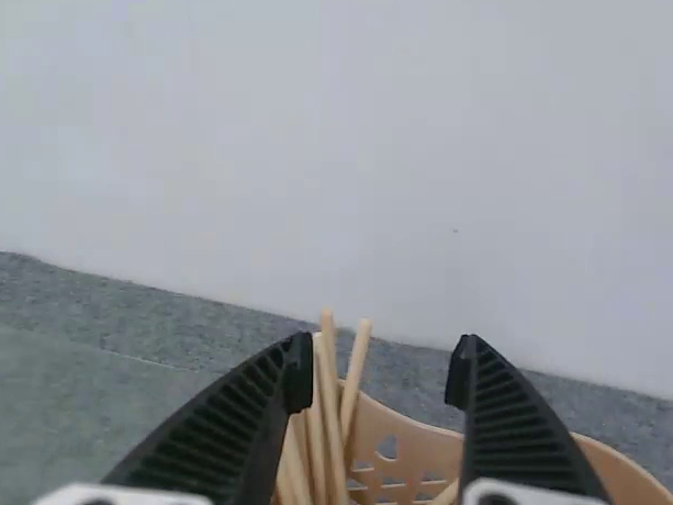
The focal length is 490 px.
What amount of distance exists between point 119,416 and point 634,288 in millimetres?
430

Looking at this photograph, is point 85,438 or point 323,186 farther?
point 323,186

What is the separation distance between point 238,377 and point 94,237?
1.371ft

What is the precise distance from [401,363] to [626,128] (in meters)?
0.265

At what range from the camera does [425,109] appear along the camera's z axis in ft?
1.210

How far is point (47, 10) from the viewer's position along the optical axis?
358mm

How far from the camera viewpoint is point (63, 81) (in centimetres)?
38.7

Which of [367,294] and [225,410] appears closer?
[225,410]

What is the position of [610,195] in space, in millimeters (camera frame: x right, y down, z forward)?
(218, -45, 390)

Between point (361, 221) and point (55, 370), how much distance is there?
26.2 cm

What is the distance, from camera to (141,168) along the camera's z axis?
0.422 metres

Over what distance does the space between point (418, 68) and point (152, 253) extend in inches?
11.44

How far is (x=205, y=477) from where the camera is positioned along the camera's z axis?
8.2 centimetres

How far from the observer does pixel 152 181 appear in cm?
42.8

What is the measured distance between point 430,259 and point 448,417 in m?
0.135

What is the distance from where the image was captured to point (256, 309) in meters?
0.491

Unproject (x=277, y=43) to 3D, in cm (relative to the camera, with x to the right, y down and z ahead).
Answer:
(-4.2, -14.9, 35.4)

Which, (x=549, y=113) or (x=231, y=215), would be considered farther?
(x=231, y=215)

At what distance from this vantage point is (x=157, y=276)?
1.589 feet

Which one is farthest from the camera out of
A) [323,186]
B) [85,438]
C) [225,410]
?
[323,186]

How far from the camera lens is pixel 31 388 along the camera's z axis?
1.178 ft

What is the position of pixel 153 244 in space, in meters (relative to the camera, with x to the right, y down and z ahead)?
(-0.169, -0.008, 0.464)

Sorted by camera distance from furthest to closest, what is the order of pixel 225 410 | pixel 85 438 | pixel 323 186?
pixel 323 186
pixel 85 438
pixel 225 410
